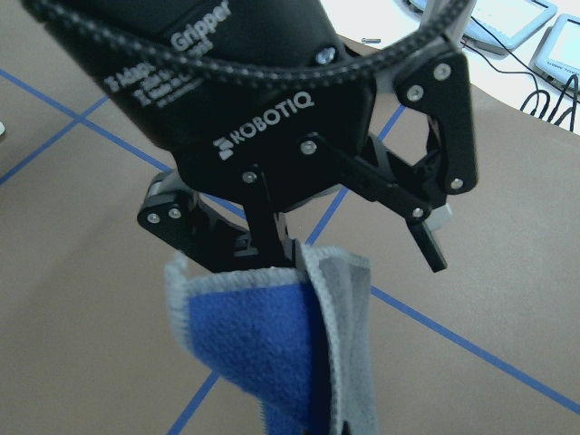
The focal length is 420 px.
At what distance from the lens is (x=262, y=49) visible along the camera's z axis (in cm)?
12.4

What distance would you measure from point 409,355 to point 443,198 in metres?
0.330

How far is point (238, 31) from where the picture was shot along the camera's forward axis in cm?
12.1

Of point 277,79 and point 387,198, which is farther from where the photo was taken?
point 387,198

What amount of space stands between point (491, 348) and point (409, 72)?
1.410 feet

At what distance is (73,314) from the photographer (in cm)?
47.9

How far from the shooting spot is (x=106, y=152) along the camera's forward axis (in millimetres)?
601

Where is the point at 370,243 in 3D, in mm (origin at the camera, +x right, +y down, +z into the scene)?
(101, 35, 537)

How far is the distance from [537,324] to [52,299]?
1.858 ft

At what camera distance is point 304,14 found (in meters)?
0.126

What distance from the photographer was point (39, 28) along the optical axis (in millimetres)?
743

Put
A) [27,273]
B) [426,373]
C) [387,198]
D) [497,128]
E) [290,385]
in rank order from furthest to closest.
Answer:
[497,128], [27,273], [426,373], [387,198], [290,385]

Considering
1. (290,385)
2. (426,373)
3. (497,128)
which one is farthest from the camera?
(497,128)

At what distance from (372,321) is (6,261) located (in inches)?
17.58

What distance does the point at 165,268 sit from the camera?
463 mm

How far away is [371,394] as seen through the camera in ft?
0.604

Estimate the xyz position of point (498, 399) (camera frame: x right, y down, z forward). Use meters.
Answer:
(0.221, 0.194, 0.444)

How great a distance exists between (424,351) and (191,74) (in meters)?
0.432

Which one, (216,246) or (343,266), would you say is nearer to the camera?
(343,266)

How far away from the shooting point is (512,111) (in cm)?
66.7

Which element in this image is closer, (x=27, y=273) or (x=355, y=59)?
(x=355, y=59)

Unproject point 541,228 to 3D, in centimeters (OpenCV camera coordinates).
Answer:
(33.2, 1.7, 55.4)

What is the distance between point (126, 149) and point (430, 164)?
52.7 cm
